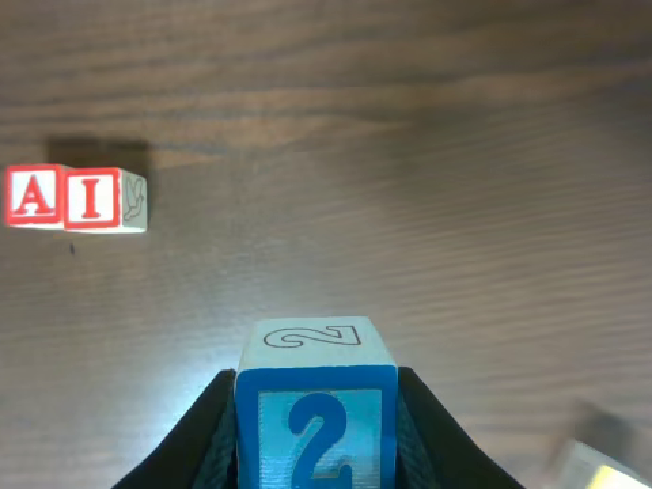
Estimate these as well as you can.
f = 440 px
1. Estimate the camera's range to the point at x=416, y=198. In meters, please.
0.233 m.
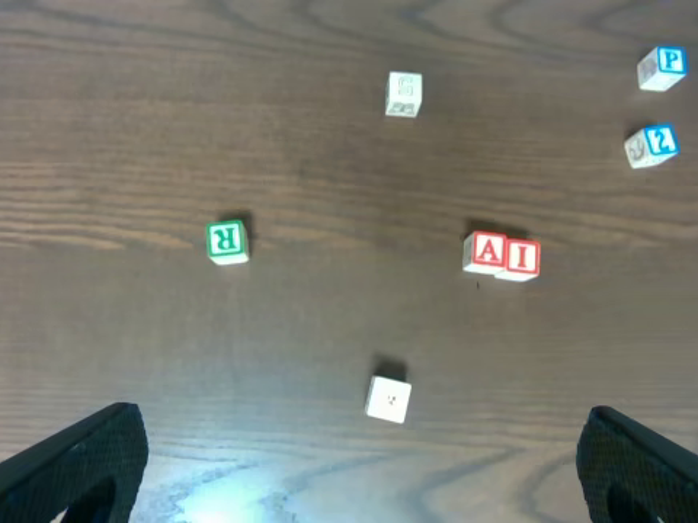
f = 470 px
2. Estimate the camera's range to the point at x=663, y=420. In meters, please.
0.416 m.
